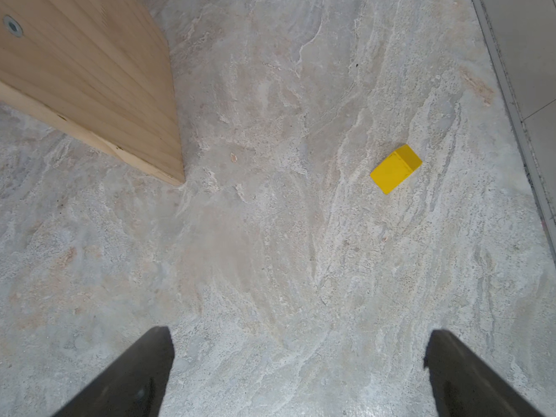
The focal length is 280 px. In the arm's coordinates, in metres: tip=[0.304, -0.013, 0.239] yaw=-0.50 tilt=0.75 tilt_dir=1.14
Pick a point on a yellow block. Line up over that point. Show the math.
Yellow block: at (396, 169)
Going straight down, the gripper lands at: (312, 290)
Gap right in the picture ~ 0.096 m
Gap up in the picture ~ 0.123 m
Picture right, in the arm's axes = (cos(yaw), sin(yaw)) = (cos(-0.50), sin(-0.50)) = (0.878, -0.479)
Picture up, in the arm's axes = (-sin(yaw), cos(yaw)) = (0.479, 0.878)
Move = gap right * picture right + gap up * picture up = 0.096 * (0.878, -0.479) + 0.123 * (0.479, 0.878) = (0.143, 0.062) m
Target = tip + move = (0.304, -0.013) + (0.143, 0.062) = (0.447, 0.049) m
Length of the move = sqrt(0.143**2 + 0.062**2) = 0.156 m
Lined up before moving (within 0.02 m)? 0.156 >= 0.02, so no
